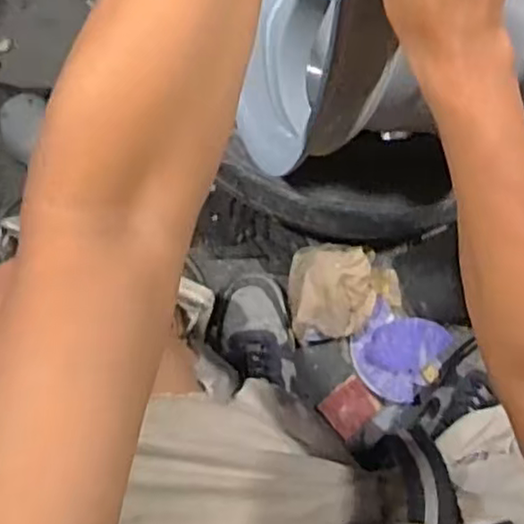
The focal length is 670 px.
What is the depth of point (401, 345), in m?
0.848
